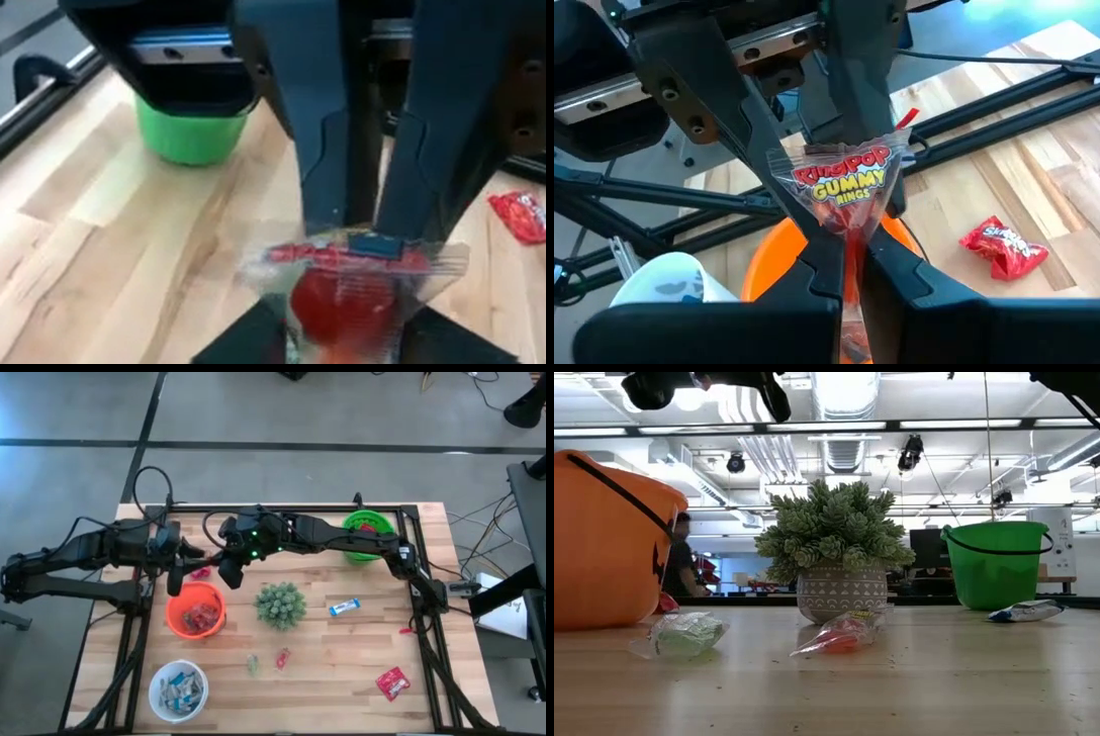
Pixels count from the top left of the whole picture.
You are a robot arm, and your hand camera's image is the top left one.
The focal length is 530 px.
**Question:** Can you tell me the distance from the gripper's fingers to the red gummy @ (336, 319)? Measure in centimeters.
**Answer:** ~1.2 cm.

